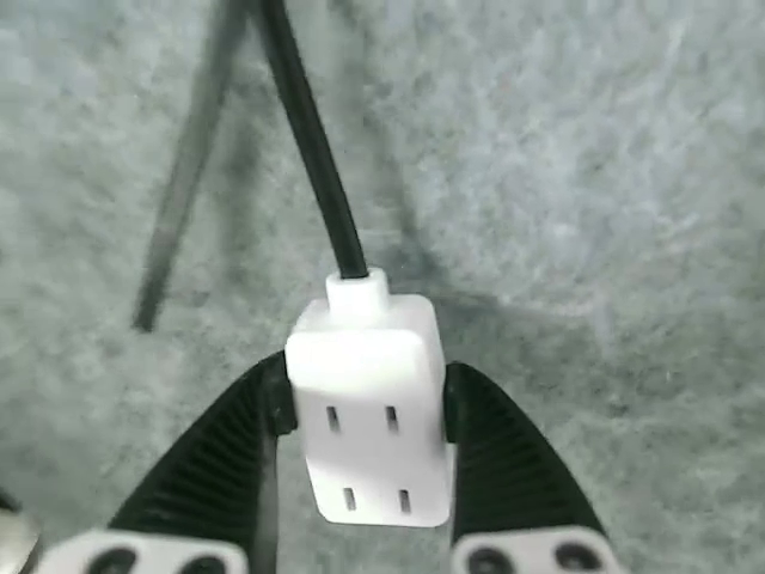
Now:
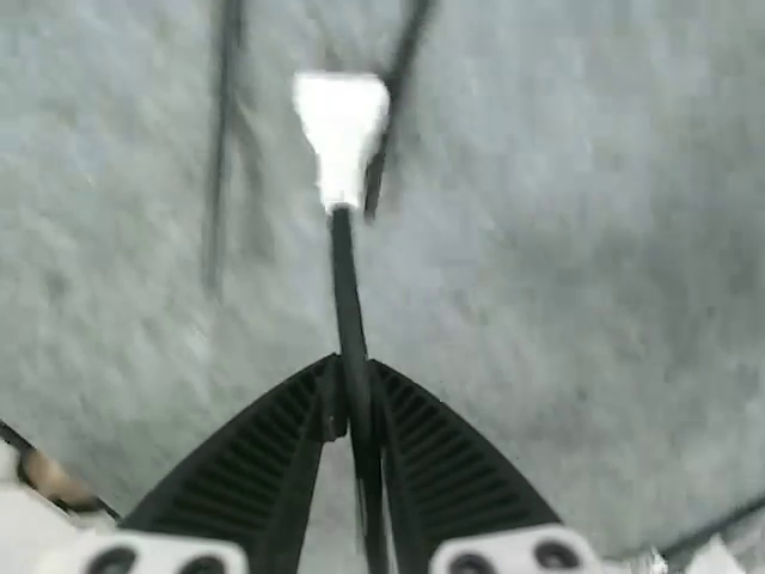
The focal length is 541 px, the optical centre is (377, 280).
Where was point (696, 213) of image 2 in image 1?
out of view
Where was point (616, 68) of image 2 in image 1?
out of view
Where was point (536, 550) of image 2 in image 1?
on the gripper
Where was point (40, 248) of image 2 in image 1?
out of view
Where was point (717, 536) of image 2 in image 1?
out of view
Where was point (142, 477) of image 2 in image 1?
[73, 504]
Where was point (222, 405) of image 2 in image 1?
hidden
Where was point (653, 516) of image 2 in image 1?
out of view
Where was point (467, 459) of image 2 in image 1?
on the gripper
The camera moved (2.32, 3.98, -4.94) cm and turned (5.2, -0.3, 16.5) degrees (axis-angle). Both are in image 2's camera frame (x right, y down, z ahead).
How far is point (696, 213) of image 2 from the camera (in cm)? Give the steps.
Match in image 1: out of view, so can't triangulate
Depth ≈ 18.8 cm
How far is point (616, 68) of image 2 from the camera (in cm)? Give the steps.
Match in image 1: out of view, so can't triangulate
Depth ≈ 16.7 cm
